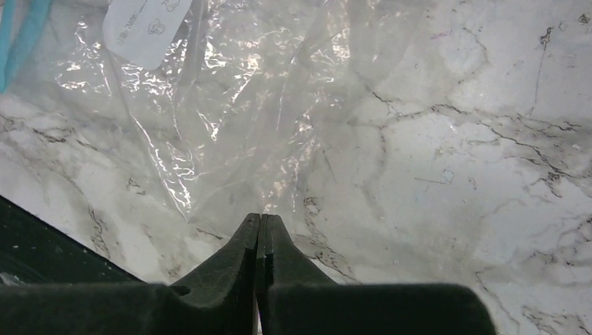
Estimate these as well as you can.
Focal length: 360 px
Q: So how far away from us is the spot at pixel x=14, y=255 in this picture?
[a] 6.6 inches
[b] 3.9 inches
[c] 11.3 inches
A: [c] 11.3 inches
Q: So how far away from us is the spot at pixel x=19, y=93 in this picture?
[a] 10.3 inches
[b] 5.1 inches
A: [a] 10.3 inches
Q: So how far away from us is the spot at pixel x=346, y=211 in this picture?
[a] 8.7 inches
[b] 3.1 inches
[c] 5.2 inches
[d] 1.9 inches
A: [a] 8.7 inches
